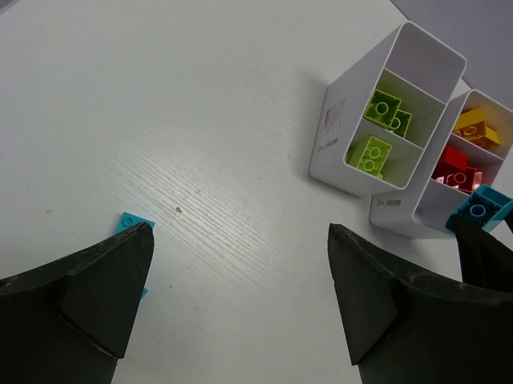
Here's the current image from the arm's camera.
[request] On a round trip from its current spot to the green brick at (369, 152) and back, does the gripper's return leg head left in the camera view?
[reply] yes
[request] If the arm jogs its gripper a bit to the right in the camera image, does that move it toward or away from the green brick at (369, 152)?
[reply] toward
